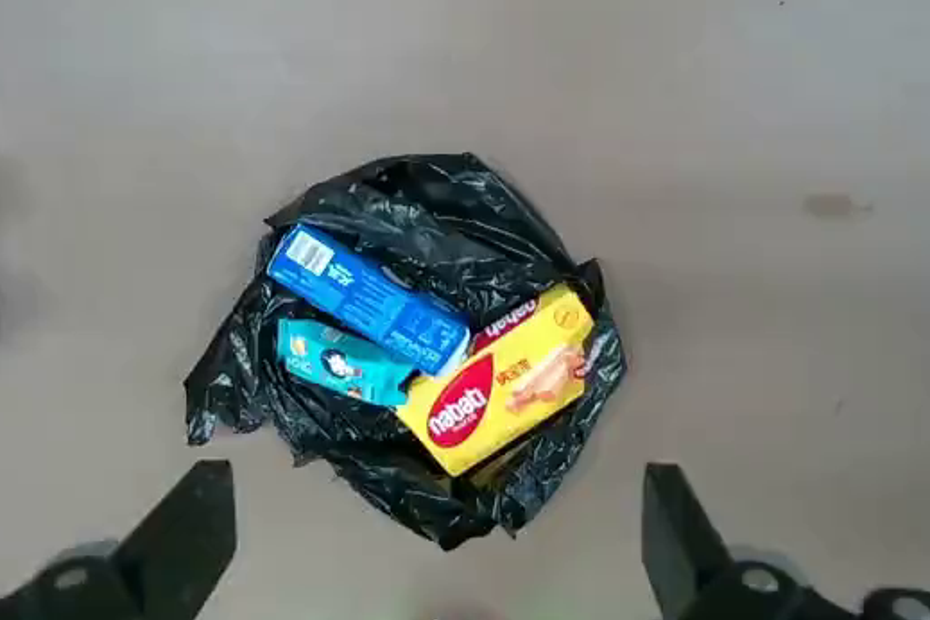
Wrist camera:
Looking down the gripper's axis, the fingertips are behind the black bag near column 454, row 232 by 17 in.
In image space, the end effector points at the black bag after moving up.
